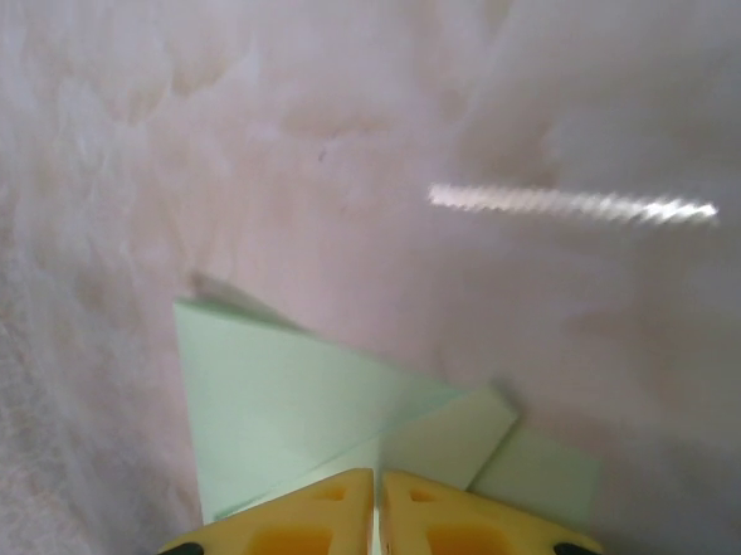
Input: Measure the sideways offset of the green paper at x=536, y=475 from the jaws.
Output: Right: 0.023 m
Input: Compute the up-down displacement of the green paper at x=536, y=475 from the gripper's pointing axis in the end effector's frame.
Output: Up: 0.018 m
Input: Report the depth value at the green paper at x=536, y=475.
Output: Roughly 0.073 m
